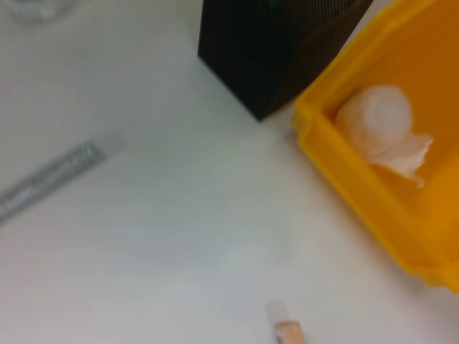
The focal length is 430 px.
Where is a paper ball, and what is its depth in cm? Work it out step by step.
Position in the image: (384, 129)
Edges: (355, 94), (420, 165)
Size in pixels = sqrt((420 - 355)^2 + (165 - 94)^2) = 96 px
True size: about 6.4 cm
Depth = focal length * true size / size in pixels = 430 * 6.4 / 96 = 28.7 cm
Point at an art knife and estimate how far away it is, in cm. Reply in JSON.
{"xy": [50, 180], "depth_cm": 27.6}
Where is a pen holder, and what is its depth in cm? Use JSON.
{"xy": [272, 43], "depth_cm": 24.0}
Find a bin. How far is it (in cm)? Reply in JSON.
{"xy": [358, 194], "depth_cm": 25.9}
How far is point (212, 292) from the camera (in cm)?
27.1
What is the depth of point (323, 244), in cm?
29.1
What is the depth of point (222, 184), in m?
0.292
